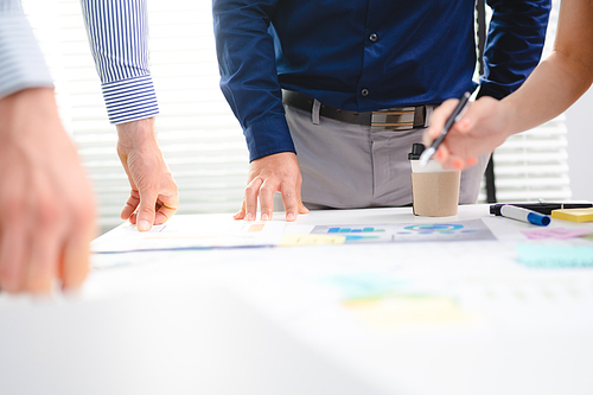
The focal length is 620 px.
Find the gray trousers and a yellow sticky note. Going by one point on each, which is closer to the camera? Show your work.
Gray trousers: pixel (359, 165), depth ≈ 144.9 cm
Yellow sticky note: pixel (312, 240), depth ≈ 92.0 cm
Comparison: 92.0 < 144.9
Closer: yellow sticky note
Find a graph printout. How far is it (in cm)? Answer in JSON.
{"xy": [409, 231], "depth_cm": 95.7}
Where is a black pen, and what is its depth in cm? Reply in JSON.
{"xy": [446, 128], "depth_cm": 84.4}
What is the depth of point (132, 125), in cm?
118.6
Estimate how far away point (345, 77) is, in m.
1.378
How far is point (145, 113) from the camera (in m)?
1.193
